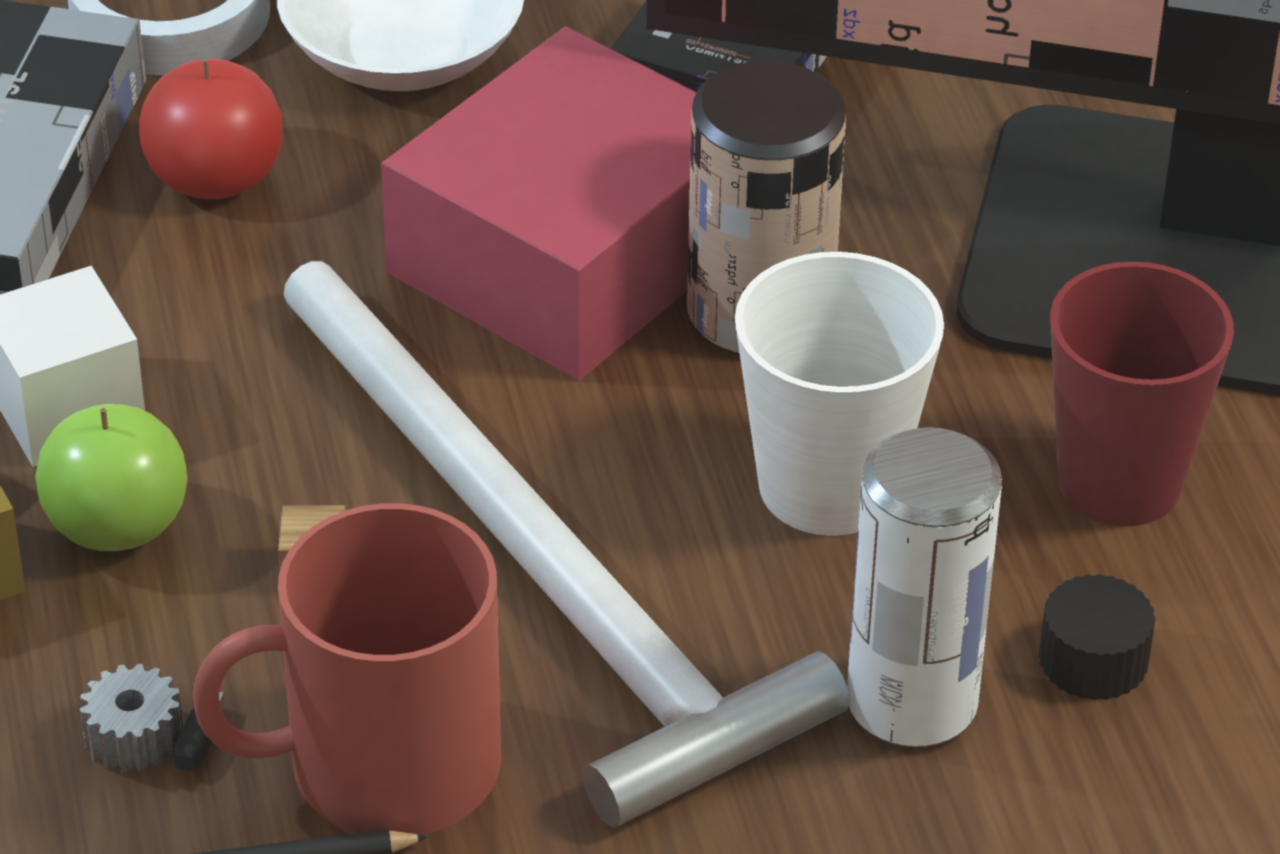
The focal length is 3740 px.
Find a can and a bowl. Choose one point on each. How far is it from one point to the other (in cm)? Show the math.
Can: at (922, 585), depth ≈ 142.7 cm
Bowl: at (399, 37), depth ≈ 181.8 cm
Offset in the image plane ≈ 33.6 cm
Depth offset = 181.8 - 142.7 = 39.1 cm
Straight-line distance = sqrt(offset in the image plane^2 + depth offset^2) = sqrt(33.6^2 + 39.1^2) = 51.6 cm
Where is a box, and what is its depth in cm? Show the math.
Position in the image: (550, 202)
Edge pixels: (479, 324), (628, 58)
Span in pixels = sqrt((628 - 479)^2 + (324 - 58)^2) = 305 px
Actual span ≈ 14.4 cm
Depth = focal length * actual span / span in pixels = 3740 * 14.4 / 305 = 176.6 cm
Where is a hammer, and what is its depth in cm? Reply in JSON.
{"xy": [574, 580], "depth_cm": 152.8}
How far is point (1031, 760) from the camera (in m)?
1.492
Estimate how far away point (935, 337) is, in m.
1.530
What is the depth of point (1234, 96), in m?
1.640
